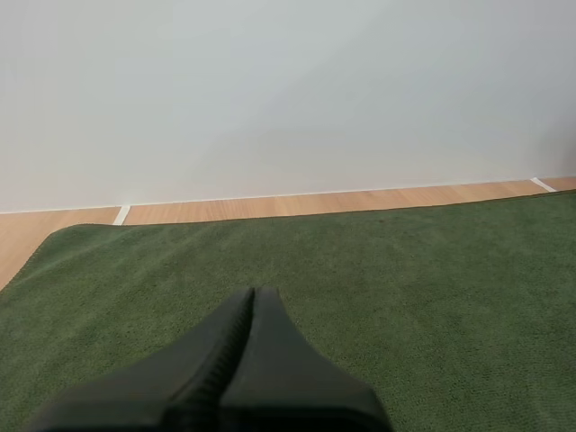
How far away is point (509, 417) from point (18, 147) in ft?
1.810

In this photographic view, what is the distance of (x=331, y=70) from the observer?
0.417 metres

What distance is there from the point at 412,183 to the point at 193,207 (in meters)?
0.317

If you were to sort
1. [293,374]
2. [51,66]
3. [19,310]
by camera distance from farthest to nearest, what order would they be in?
[51,66] > [19,310] > [293,374]

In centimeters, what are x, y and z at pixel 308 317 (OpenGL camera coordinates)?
(1.2, -8.8, -29.8)

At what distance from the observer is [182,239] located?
0.396 m

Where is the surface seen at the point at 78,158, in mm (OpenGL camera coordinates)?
(-269, 69, -434)

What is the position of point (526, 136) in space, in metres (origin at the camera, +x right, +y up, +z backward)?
(0.335, 0.112, -0.499)

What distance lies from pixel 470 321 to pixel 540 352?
0.051m

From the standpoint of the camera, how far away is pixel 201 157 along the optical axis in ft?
1.489

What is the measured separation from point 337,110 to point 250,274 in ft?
0.775

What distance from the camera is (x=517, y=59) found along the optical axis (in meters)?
0.439

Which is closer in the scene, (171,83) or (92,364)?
(92,364)

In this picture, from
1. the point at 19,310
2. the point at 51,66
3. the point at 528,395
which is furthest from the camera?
the point at 51,66

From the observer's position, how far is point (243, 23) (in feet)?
1.239

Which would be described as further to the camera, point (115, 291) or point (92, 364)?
point (115, 291)

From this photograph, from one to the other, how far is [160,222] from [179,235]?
0.165 ft

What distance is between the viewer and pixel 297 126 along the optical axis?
448mm

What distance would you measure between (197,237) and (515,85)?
45.0 cm

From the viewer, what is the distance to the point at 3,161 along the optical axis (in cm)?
42.4

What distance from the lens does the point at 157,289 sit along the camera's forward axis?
0.326m

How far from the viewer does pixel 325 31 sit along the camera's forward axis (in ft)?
1.289

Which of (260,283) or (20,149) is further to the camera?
(20,149)
